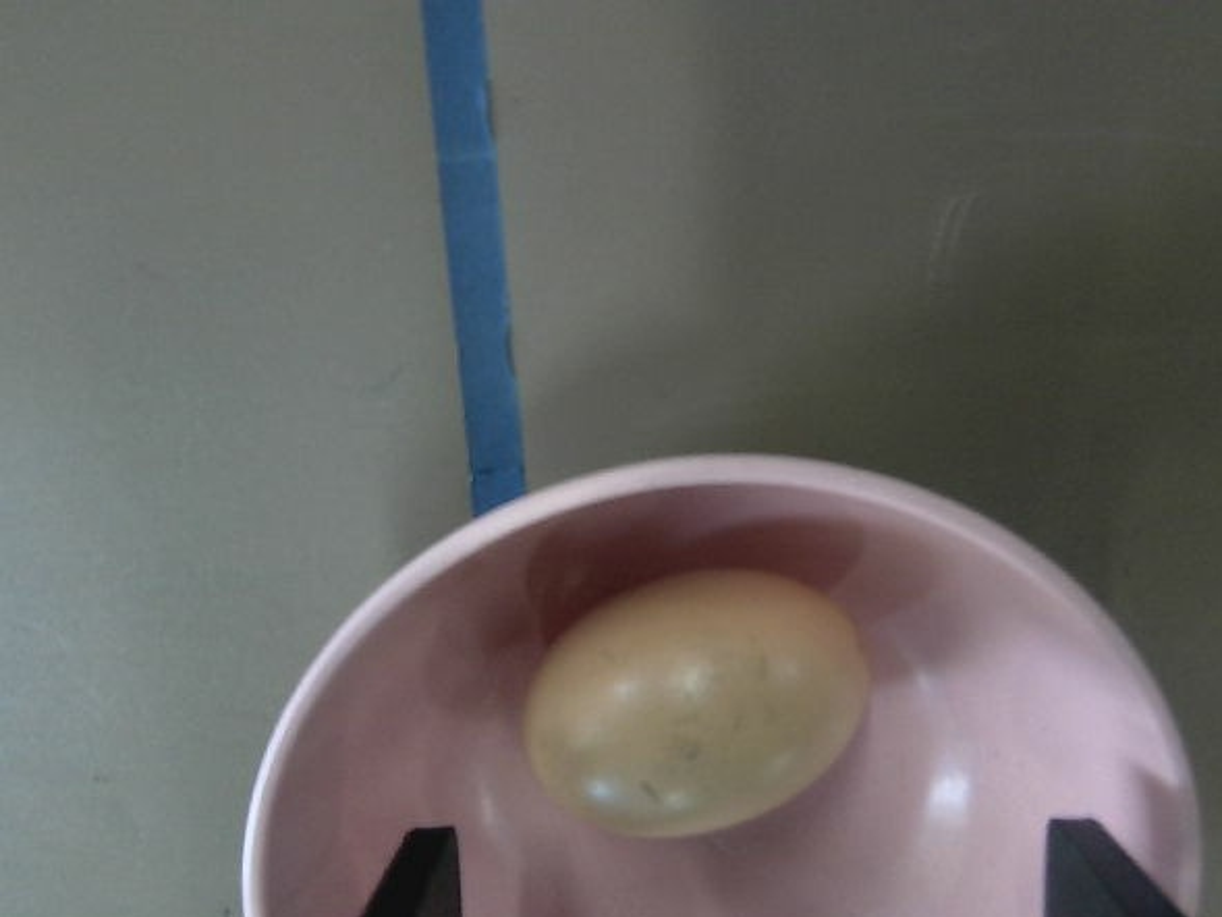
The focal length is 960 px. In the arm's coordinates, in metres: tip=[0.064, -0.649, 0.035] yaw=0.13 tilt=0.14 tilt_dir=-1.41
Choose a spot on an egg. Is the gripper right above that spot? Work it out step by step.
Egg: at (702, 696)
Going straight down, the gripper lands at: (742, 838)
Error right in the image ≈ -0.007 m
Error up in the image ≈ 0.027 m
Image right, in the arm's axes = (cos(yaw), sin(yaw)) = (cos(0.13), sin(0.13)) = (0.992, 0.130)
Image up, in the arm's axes = (-sin(yaw), cos(yaw)) = (-0.130, 0.992)
Move = error right * image right + error up * image up = -0.007 * (0.992, 0.130) + 0.027 * (-0.130, 0.992) = (-0.010, 0.026) m
Target = tip + move = (0.064, -0.649) + (-0.010, 0.026) = (0.054, -0.623) m
Length of the move = sqrt((-0.010)^2 + 0.026^2) = 0.028 m
Lined up (within 0.02 m)? 0.028 >= 0.02, so no
